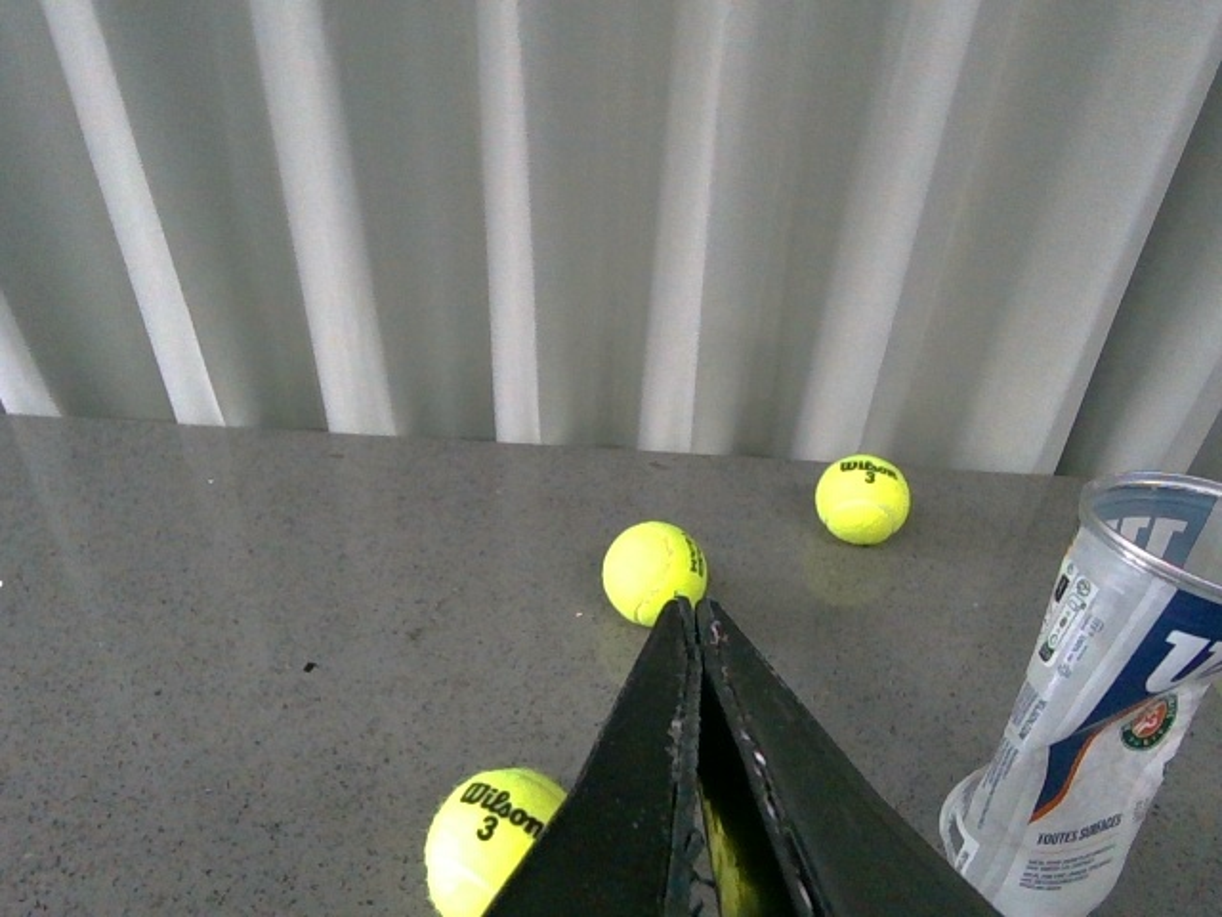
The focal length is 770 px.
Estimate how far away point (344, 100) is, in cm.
54.6
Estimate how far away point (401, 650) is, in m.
0.47
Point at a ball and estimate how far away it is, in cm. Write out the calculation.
Pixel: (863, 497)
Endpoints: (816, 499), (909, 499)
Size in the image = 909 − 816 = 93 px
Real size ≈ 6.9 cm
Depth = focal length × real size ÷ size in the image = 770 × 6.9 ÷ 93 = 57.1 cm
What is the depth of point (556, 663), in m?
0.47
